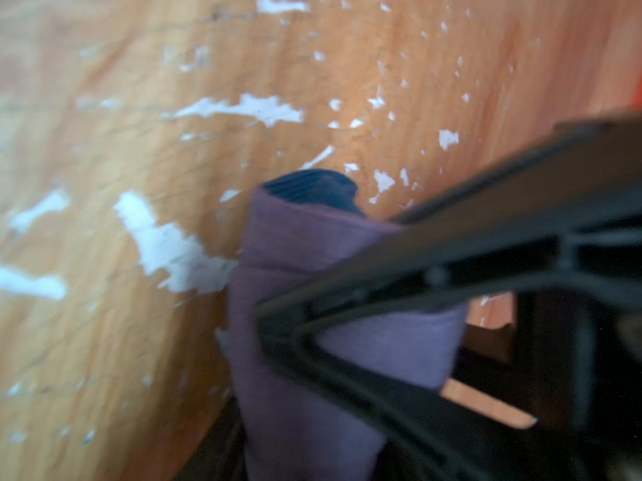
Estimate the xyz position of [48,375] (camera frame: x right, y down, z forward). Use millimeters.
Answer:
(-65, 30, 64)

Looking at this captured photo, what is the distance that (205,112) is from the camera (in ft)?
0.238

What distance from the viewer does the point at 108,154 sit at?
0.205 ft

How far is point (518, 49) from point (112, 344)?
25.1 centimetres

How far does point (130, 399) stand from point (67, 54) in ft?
0.267

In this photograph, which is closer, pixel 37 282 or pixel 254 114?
pixel 37 282

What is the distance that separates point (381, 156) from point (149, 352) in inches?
4.16

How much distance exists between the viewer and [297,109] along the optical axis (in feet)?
0.290

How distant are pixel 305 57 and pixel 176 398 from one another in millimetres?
109

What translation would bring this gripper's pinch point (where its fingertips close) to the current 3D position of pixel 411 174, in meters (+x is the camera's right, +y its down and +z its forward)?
(0.046, -0.078, 0.035)

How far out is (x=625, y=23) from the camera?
30.9cm

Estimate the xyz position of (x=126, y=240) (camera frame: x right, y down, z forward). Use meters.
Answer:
(-0.049, 0.000, 0.068)

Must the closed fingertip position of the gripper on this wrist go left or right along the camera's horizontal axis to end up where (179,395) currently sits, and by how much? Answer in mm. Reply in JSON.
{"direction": "left", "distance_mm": 41}

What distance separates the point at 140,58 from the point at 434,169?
130mm

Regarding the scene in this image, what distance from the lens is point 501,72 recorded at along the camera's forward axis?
164 mm

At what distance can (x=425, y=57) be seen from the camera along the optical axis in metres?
0.121

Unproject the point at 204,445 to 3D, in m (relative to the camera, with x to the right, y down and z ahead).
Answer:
(-0.028, 0.046, 0.065)

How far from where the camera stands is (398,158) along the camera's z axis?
122 mm

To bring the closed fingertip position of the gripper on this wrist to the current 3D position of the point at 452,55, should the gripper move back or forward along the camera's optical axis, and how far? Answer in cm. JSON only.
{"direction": "forward", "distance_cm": 3.6}

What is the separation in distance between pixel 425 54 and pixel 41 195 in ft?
0.467

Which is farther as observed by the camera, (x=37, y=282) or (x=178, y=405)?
(x=178, y=405)

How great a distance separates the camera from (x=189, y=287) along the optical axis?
3.10 inches

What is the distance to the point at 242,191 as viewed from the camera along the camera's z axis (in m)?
0.082

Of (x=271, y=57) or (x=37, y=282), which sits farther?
(x=271, y=57)

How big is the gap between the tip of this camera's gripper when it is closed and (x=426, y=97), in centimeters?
12.7
